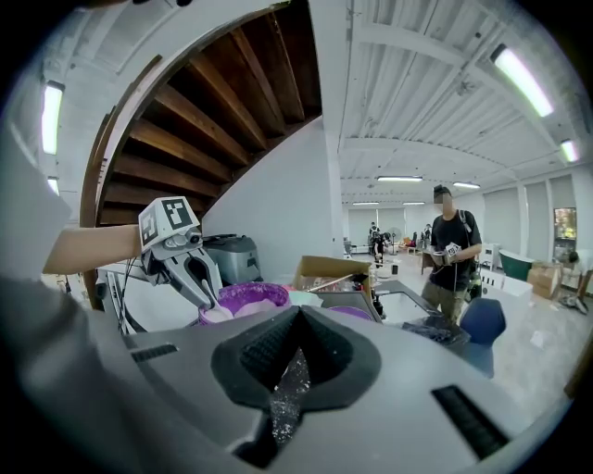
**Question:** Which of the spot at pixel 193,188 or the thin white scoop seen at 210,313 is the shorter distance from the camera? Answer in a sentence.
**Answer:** Measured from the camera, the closer of the spot at pixel 193,188 and the thin white scoop seen at 210,313 is the thin white scoop seen at 210,313.

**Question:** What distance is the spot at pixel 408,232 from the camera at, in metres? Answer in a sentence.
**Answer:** From the viewpoint of this photo, the spot at pixel 408,232 is 4.416m away.

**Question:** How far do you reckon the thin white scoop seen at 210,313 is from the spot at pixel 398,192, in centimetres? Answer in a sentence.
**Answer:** In the real scene, the thin white scoop seen at 210,313 and the spot at pixel 398,192 are separated by 539.9cm, point to point.

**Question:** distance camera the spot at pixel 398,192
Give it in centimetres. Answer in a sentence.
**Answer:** From the viewpoint of this photo, the spot at pixel 398,192 is 399.7cm away.

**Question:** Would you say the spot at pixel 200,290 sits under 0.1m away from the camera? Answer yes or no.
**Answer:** no

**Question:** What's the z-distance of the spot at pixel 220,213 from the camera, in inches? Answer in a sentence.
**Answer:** From the viewpoint of this photo, the spot at pixel 220,213 is 64.3in away.

